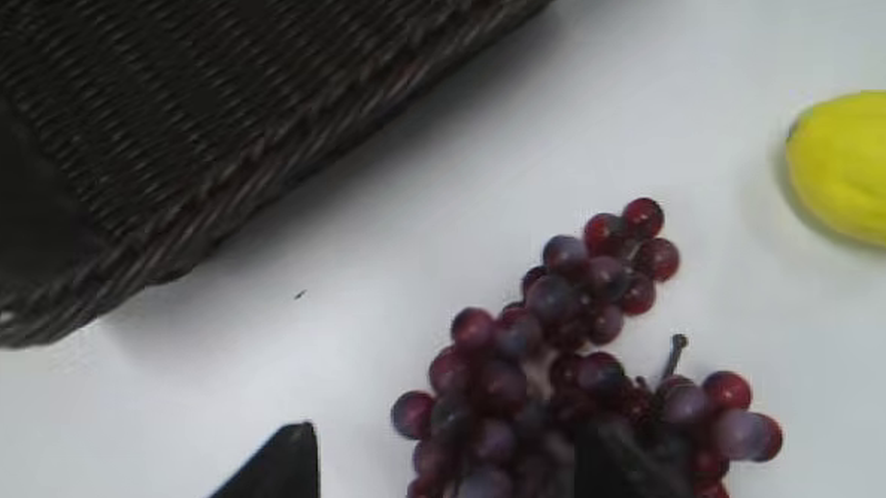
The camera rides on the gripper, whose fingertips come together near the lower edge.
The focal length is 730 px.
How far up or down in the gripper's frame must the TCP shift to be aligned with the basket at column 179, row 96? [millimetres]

Up: 34 millimetres.

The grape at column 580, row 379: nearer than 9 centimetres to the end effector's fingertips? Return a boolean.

False

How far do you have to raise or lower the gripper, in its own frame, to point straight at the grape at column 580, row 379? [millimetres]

Down: 61 millimetres.

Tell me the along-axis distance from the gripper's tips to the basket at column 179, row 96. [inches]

9.5 inches.

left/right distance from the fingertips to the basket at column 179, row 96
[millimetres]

Left: 118 millimetres.

